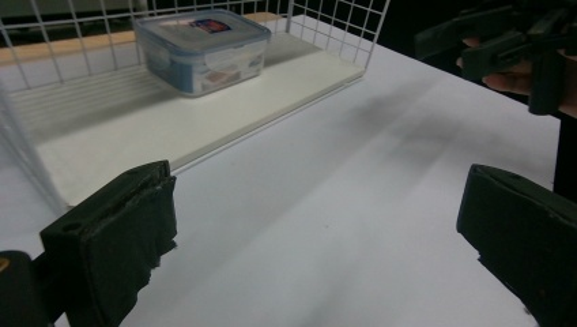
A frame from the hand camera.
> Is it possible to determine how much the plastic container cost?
The price of the container cannot be determined from the photo.
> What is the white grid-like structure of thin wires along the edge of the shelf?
A wire mesh panel.
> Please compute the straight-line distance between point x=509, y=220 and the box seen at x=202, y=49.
26.4 cm
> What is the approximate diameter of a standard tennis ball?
A standard tennis ball is approximately 6.7 centimetres in diameter.
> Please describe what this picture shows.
The picture shows a lidded plastic food container on a white shelf with wire mesh sides, viewed between two dark gripper fingers above a white surface, with a hand and dark equipment at the upper right.
